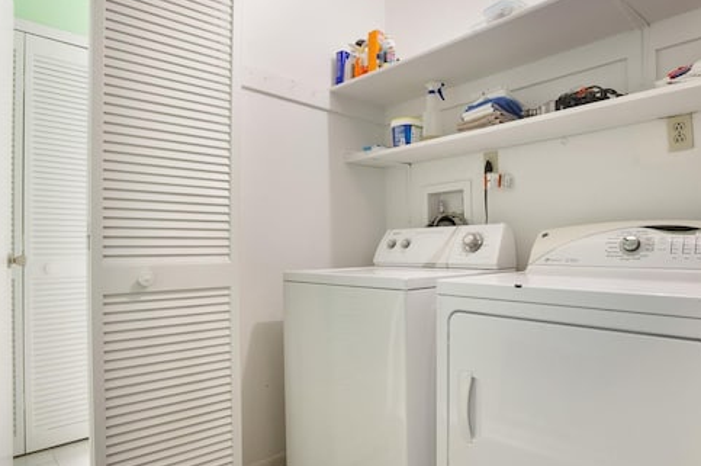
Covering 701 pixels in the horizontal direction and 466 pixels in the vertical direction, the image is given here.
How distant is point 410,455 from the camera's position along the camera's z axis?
1316 millimetres

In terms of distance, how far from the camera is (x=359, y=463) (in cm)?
149

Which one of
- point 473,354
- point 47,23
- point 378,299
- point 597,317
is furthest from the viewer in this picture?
point 47,23

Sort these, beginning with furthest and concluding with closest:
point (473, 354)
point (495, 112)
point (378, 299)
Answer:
point (495, 112), point (378, 299), point (473, 354)

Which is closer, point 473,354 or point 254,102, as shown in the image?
point 473,354

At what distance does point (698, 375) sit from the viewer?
78 cm

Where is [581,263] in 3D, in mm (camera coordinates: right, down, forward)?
(847, 112, 1478)

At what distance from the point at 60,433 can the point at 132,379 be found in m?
1.39

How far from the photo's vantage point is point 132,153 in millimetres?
1584

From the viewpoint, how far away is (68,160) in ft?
8.36

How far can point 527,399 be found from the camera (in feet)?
3.41

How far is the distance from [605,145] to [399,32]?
4.93ft

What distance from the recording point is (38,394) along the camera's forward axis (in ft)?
7.87

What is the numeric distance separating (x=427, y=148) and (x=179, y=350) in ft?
4.55

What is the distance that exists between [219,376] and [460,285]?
106cm

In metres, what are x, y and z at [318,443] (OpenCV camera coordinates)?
(-0.12, 0.85, 1.69)

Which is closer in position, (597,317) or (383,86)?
(597,317)

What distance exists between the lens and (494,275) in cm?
154

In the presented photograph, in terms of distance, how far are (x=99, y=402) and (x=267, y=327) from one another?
78 cm

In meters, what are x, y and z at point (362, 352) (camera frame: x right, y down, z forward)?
(0.05, 0.42, 1.49)

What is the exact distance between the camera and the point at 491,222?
2037mm

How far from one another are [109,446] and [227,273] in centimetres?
69

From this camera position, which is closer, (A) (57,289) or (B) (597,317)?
(B) (597,317)
